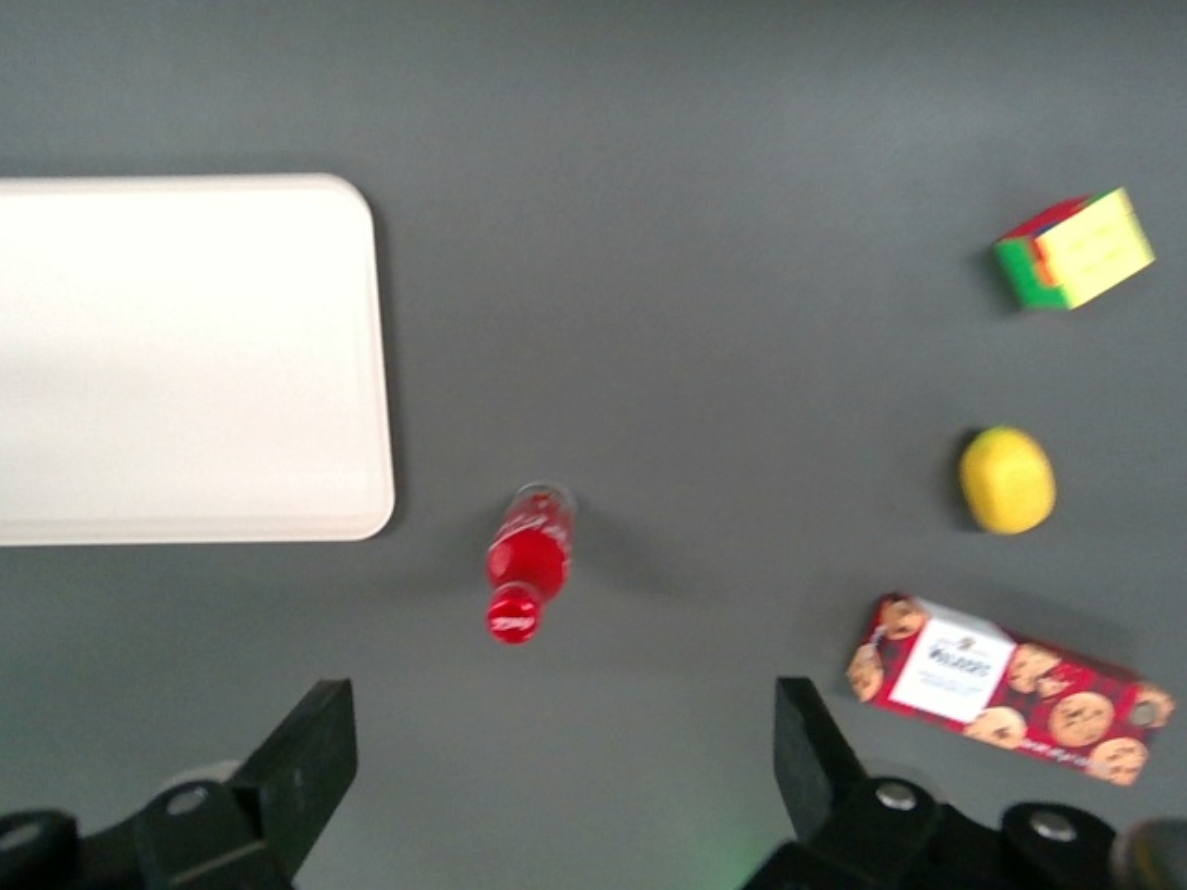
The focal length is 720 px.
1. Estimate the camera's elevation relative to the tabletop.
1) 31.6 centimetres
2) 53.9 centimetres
2
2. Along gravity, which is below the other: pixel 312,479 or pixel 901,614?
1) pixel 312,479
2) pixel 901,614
1
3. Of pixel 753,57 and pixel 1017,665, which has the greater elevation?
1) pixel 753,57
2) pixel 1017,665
2
